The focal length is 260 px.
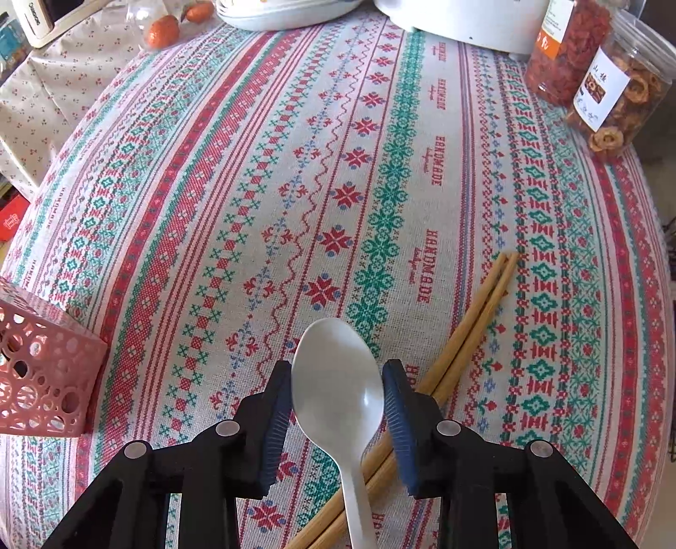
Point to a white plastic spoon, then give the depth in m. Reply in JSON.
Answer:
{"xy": [338, 380], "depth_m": 0.124}

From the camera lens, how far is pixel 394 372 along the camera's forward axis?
4.29 inches

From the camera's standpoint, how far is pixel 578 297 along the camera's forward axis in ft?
0.45

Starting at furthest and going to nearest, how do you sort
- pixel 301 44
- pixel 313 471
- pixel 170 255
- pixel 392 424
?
pixel 301 44 > pixel 170 255 > pixel 313 471 > pixel 392 424

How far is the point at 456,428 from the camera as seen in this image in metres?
0.08

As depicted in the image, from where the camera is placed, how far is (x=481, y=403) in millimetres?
127

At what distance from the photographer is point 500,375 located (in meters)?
0.13

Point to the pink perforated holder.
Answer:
(42, 380)

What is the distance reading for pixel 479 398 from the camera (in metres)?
0.13

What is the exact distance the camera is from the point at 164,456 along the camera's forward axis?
68 millimetres

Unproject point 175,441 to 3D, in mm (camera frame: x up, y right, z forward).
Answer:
(-81, -84, 130)

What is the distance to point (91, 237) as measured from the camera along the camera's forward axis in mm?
177

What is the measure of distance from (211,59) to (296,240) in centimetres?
24.2

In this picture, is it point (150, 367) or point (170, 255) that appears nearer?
point (150, 367)

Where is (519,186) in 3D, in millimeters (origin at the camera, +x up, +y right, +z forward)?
(61, 112, 165)

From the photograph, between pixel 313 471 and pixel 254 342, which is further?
pixel 254 342

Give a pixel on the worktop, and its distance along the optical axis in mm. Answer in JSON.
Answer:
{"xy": [380, 169], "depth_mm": 174}

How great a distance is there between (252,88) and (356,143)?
0.11m

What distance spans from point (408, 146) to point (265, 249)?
10.8cm

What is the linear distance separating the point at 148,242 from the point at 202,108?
0.402 feet
